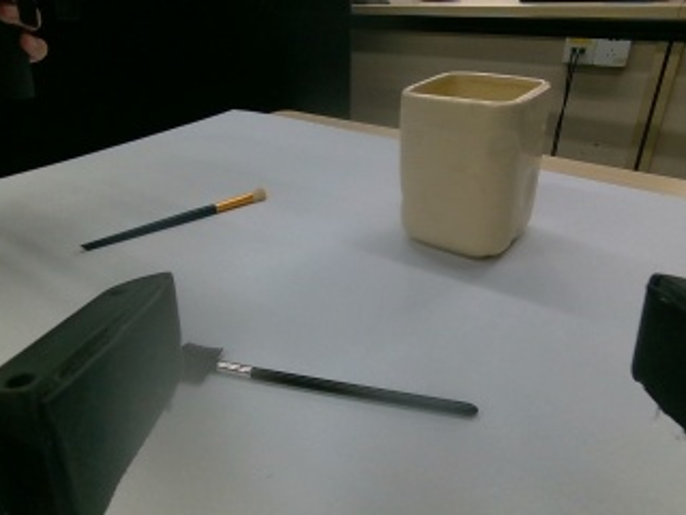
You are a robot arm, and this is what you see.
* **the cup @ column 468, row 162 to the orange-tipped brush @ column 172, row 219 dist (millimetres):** 255
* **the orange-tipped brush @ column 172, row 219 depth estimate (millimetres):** 406
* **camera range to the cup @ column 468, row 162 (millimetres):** 289
